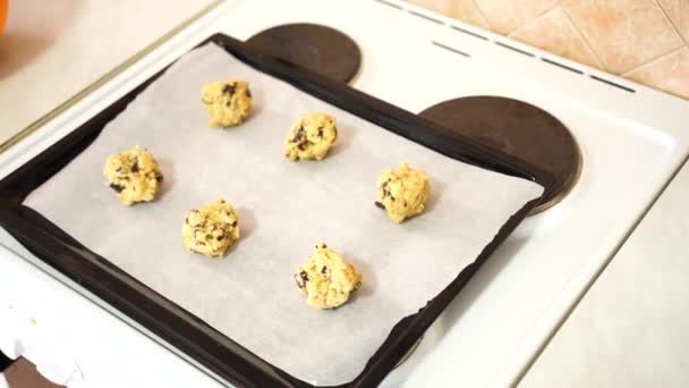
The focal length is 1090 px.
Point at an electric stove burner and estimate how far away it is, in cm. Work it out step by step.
Pixel: (517, 136)
Endpoints: (444, 101), (580, 170)
Apparent span = sqrt((580 - 444)**2 + (170 - 101)**2) = 153 px
Real span ~ 16.2 cm
Depth = focal length * real span / apparent span = 1090 * 16.2 / 153 = 115.4 cm
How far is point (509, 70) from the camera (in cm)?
122.9
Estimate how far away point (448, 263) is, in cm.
102.9
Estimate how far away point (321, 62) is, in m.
1.261
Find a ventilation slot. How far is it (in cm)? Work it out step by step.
Pixel: (613, 84)
Endpoints: (590, 76), (636, 91)
Apparent span = sqrt((636 - 590)**2 + (91 - 76)**2) = 48 px
Real span ~ 5.2 cm
Depth = focal length * real span / apparent span = 1090 * 5.2 / 48 = 118.1 cm
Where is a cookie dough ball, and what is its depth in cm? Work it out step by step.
Pixel: (326, 278)
Endpoints: (299, 267), (352, 291)
Apparent span = sqrt((352 - 299)**2 + (291 - 267)**2) = 58 px
Real span ~ 5.3 cm
Depth = focal length * real span / apparent span = 1090 * 5.3 / 58 = 99.6 cm
